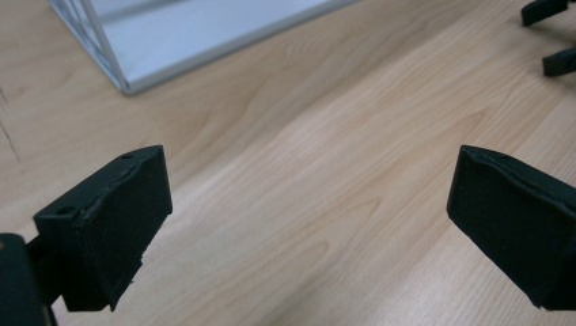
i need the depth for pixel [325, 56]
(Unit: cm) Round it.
That's 28 centimetres.
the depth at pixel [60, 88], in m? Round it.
Depth: 0.22 metres.
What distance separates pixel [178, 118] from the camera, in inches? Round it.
The depth is 9 inches.
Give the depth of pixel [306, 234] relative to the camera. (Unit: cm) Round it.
The depth is 18 centimetres.
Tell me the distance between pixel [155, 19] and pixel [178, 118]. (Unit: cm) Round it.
Roughly 11 centimetres in a straight line.
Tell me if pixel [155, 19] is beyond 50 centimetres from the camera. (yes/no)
No
